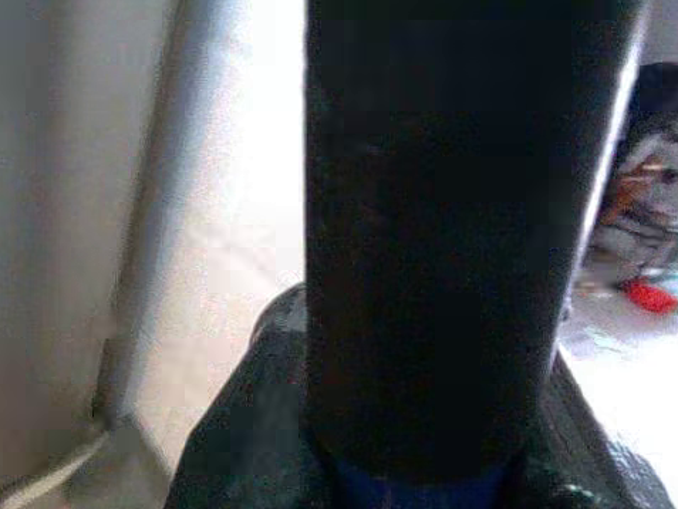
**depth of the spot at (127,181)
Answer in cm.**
66.6 centimetres.

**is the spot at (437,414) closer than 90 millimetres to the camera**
Yes.

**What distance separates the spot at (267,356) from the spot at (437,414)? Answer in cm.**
2.3 centimetres.

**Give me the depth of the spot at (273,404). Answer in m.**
0.063 metres.

